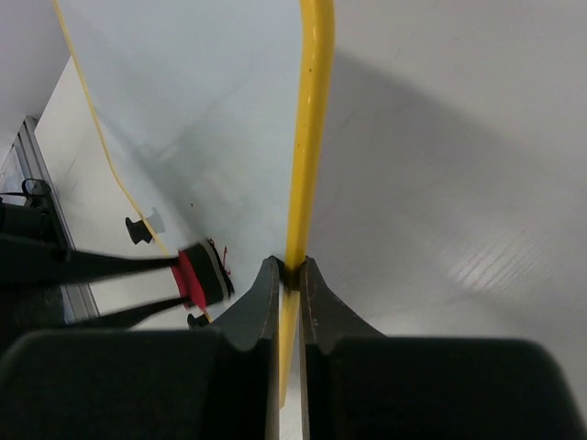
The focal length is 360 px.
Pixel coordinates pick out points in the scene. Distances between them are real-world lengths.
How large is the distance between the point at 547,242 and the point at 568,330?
0.047m

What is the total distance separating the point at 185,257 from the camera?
0.672 feet

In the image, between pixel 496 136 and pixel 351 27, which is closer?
pixel 496 136

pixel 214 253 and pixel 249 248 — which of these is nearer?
pixel 249 248

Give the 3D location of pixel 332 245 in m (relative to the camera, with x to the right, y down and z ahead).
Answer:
(0.029, 0.015, 0.274)

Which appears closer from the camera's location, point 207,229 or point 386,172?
point 207,229

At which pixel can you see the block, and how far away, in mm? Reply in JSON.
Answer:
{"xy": [196, 275], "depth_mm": 199}

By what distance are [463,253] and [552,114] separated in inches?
3.72

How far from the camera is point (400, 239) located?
0.245 meters

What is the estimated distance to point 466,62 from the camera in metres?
0.237

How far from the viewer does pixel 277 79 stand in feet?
0.397

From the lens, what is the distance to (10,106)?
27.73 inches

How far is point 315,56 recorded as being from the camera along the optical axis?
94mm

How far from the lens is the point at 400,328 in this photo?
0.771 ft

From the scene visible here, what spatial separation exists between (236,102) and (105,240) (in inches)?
15.62

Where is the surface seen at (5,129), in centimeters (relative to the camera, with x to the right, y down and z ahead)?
(-59.3, -19.6, 72.8)

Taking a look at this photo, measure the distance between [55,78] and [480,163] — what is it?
2.666 ft

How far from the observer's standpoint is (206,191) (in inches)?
7.92
